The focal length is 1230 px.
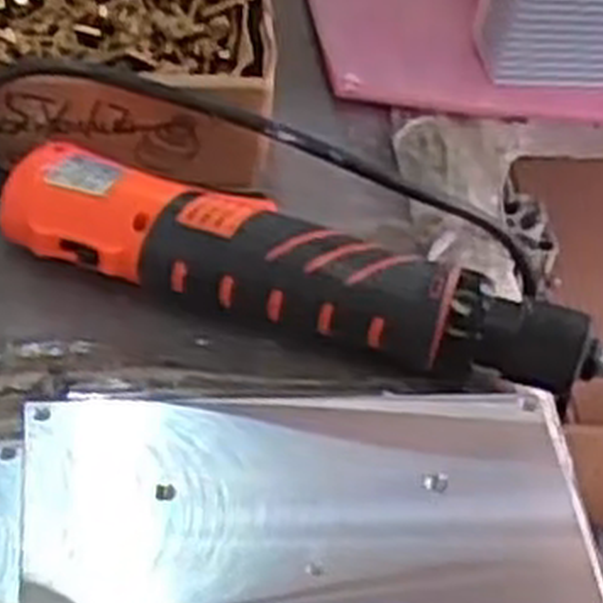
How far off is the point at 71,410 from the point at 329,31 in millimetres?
307

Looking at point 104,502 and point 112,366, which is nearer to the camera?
point 104,502

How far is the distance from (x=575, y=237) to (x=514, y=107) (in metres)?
0.38

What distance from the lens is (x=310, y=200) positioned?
1.796ft

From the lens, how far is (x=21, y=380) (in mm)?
442

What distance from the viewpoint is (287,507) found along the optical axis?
0.38m

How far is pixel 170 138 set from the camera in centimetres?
52.1

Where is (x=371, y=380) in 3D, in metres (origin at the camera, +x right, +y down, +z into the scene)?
(0.026, 0.030, 0.464)

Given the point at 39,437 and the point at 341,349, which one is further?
the point at 341,349

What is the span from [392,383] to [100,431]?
137 millimetres

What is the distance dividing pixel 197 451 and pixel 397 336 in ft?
0.35

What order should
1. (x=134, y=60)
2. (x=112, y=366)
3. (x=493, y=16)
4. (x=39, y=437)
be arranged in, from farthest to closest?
(x=493, y=16) > (x=134, y=60) > (x=112, y=366) > (x=39, y=437)

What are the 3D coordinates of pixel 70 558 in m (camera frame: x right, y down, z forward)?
(-0.068, 0.076, 0.358)

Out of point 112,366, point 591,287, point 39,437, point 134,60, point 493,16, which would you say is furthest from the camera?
point 591,287

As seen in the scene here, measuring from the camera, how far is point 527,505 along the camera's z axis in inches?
16.31

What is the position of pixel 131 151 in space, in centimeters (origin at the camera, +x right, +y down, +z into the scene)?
(-7.1, -6.2, 51.7)

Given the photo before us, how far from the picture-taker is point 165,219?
1.522 feet

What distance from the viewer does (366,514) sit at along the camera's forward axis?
1.272ft

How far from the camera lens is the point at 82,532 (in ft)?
1.18

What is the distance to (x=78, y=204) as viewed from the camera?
18.46 inches

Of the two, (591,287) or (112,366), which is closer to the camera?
(112,366)

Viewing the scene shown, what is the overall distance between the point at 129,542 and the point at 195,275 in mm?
130

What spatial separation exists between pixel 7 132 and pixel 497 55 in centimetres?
23.8
